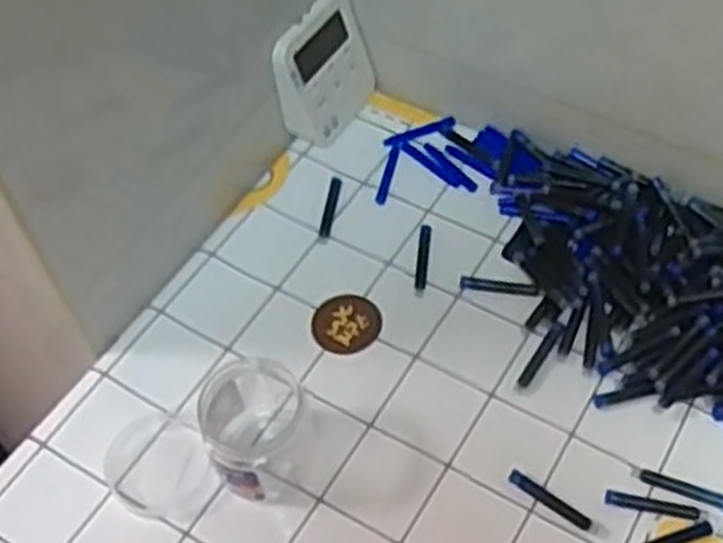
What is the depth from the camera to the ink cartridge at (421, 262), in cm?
57.3
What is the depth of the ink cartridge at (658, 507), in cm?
47.6
